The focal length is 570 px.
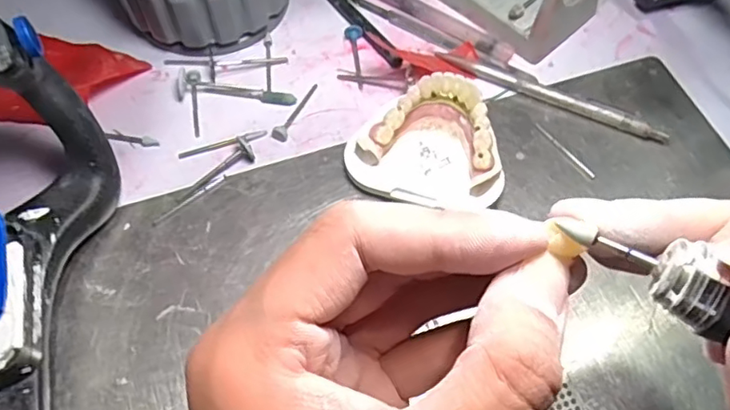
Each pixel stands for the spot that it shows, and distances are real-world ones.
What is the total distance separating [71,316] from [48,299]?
1.8 cm

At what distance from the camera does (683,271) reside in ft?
0.384

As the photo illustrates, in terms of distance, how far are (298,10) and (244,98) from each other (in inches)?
3.03

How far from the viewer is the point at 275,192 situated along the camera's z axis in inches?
11.86

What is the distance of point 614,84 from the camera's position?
1.114 ft

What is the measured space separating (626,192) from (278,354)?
246mm

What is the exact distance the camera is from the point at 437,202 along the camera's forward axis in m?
0.290

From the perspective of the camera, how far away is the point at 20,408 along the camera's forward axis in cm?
22.7

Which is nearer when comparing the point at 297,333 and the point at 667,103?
the point at 297,333

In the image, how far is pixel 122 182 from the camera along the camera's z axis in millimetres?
303

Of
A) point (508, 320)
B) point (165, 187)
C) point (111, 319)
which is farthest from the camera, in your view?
point (165, 187)

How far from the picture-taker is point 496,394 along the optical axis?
11.3cm

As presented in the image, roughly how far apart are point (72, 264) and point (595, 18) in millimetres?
339

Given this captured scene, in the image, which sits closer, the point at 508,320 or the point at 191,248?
the point at 508,320

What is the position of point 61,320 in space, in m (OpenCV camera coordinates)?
(-0.143, 0.054, 0.268)

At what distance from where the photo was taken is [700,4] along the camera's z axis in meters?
0.370

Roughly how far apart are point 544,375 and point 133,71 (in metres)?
0.297

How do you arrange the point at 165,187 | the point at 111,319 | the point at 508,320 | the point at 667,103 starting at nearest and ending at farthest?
the point at 508,320 < the point at 111,319 < the point at 165,187 < the point at 667,103

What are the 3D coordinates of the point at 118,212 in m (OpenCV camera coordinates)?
(-0.128, 0.004, 0.295)

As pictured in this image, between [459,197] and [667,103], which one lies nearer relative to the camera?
[459,197]

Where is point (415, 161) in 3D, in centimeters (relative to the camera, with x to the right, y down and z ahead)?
(2.6, -2.3, 29.9)

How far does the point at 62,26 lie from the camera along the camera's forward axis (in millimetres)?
353

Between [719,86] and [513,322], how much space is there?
30.1 centimetres
